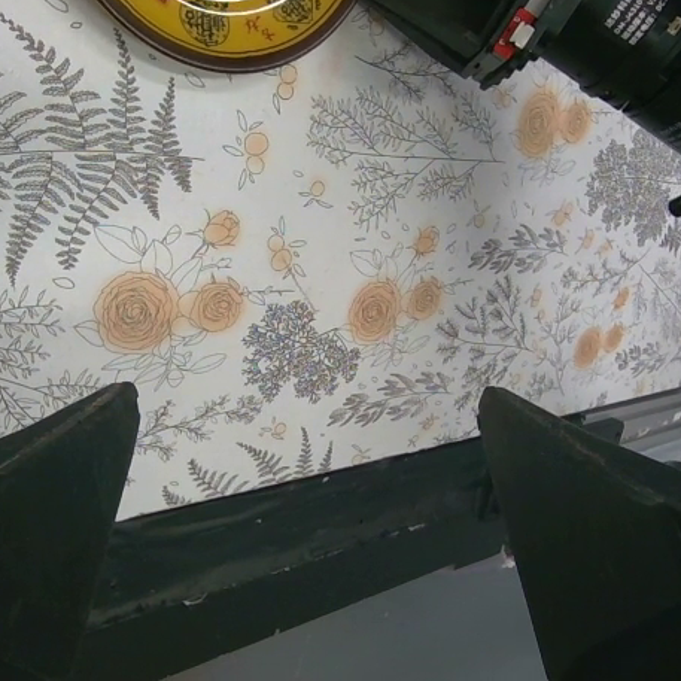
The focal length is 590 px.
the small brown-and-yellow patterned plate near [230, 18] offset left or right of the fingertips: 3 cm to the left.
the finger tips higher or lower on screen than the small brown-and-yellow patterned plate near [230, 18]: Lower.
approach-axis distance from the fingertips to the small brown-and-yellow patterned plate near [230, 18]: 18 cm.
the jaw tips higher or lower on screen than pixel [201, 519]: Higher.
